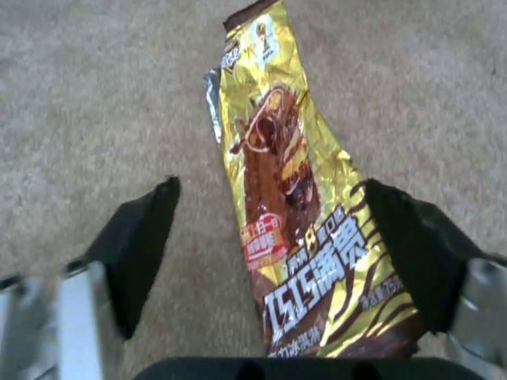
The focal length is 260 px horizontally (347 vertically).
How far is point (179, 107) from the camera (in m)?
0.197
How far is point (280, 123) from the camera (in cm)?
17.9
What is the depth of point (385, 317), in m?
0.112
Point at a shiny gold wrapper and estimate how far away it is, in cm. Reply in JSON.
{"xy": [331, 297], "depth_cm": 12.1}
